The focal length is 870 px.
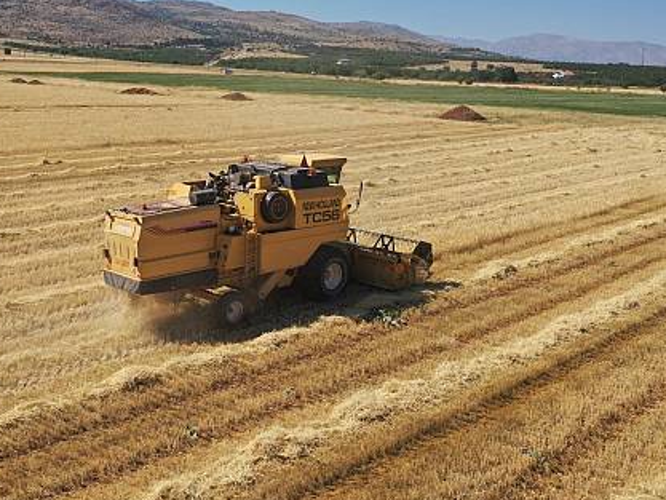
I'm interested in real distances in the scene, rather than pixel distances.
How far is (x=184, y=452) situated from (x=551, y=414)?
153 inches

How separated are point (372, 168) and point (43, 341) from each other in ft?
58.3

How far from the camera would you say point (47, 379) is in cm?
965

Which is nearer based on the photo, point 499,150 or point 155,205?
point 155,205

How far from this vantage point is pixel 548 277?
48.9ft

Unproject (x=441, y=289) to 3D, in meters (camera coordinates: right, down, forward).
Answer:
(1.72, 0.63, 13.81)

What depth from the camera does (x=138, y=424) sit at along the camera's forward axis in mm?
8561

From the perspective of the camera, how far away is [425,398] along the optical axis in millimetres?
9475

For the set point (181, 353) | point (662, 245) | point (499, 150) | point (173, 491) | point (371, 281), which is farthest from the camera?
point (499, 150)

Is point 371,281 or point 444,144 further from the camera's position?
point 444,144

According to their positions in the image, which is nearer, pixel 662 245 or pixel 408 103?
pixel 662 245

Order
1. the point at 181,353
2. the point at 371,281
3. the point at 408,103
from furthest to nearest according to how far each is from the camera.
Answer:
the point at 408,103 → the point at 371,281 → the point at 181,353

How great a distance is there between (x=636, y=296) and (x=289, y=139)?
23.7m

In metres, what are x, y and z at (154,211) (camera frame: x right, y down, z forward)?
(-2.20, -0.47, 10.54)

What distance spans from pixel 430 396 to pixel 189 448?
2.82 meters

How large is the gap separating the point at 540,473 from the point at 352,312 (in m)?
4.90

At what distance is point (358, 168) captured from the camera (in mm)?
27365

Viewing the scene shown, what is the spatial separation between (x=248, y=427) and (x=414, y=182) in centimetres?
1705

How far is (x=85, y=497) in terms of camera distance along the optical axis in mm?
7178

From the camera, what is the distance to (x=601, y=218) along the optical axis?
20.5 metres

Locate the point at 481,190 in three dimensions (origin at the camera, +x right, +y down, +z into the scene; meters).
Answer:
(4.03, -1.61, 23.78)

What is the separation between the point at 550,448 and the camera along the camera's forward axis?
27.7 ft

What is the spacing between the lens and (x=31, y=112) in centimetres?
4202
